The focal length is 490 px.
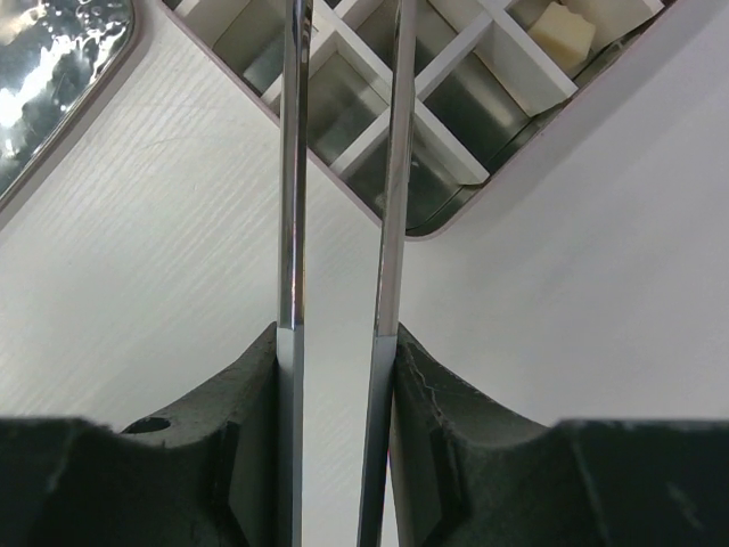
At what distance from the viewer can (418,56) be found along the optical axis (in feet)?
0.78

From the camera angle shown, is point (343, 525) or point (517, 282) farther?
point (343, 525)

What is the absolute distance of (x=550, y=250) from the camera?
259mm

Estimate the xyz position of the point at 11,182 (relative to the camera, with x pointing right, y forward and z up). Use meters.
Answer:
(-0.184, 0.247, 0.047)

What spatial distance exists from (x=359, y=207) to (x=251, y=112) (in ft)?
0.24

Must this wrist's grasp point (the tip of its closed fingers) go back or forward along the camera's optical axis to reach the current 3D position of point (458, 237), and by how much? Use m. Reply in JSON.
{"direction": "forward", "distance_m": 0.108}

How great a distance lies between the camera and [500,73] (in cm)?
23.1

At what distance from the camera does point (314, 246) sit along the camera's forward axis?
0.845ft

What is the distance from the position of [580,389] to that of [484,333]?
62mm

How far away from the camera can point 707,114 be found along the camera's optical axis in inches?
9.74

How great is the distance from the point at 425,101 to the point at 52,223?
0.673 ft

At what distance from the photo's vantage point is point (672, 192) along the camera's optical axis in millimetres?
254

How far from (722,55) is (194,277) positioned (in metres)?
0.28

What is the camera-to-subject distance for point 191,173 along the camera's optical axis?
25.0cm

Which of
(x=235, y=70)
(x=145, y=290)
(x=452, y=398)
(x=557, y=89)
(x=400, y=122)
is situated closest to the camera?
(x=452, y=398)

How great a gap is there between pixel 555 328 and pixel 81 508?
0.867 feet

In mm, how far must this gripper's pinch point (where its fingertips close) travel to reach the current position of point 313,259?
114

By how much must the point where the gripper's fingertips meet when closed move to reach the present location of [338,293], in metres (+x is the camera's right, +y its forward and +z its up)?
(-0.005, 0.113, 0.007)

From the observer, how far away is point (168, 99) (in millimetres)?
244

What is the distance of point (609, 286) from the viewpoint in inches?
10.33

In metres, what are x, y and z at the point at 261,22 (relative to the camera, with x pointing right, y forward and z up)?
(-0.050, 0.237, 0.122)

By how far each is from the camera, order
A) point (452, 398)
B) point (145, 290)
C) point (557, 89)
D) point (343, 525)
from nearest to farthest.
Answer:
point (452, 398) → point (557, 89) → point (145, 290) → point (343, 525)

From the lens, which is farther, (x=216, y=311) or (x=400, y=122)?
(x=216, y=311)

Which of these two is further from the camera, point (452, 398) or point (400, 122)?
point (400, 122)

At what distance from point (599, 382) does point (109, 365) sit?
0.27m

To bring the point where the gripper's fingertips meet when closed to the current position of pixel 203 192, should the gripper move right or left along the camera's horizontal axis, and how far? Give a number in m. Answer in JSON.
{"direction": "left", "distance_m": 0.075}

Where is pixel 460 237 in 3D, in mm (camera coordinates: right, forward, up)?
(49, 257, 19)
